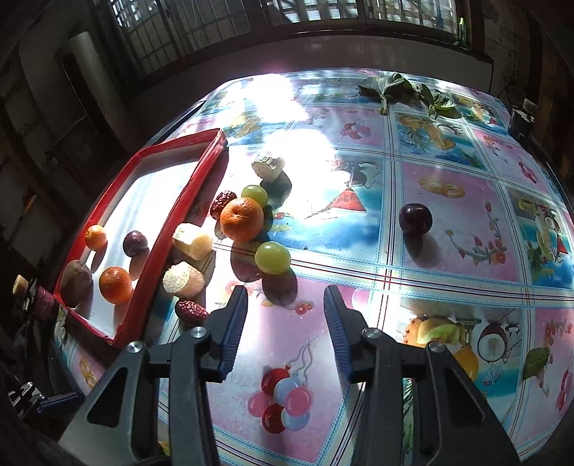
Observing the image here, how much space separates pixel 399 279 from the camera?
0.459 ft

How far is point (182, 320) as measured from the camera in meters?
0.15

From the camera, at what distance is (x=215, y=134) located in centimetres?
28.4

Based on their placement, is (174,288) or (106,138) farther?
(106,138)

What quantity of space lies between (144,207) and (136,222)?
2.7 cm

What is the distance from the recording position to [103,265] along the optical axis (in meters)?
0.21

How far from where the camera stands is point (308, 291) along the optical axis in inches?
5.94

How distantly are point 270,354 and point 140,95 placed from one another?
2.08 m

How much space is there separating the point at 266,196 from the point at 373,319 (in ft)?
0.44

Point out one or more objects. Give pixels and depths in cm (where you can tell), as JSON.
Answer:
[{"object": "glossy tablecloth", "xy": [287, 107], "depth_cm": 34.6}, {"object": "barred windows", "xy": [323, 14]}]

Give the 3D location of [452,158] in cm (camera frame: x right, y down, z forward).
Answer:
(20.4, -9.5, 19.8)

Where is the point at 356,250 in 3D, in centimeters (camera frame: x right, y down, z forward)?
(5.4, 1.1, 16.1)

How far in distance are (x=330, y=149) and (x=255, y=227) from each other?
0.14 metres

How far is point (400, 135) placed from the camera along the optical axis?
23.7cm

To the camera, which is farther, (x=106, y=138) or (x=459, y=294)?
(x=106, y=138)

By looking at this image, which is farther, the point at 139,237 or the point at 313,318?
the point at 139,237

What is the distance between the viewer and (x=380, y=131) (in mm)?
249

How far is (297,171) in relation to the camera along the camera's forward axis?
228 mm
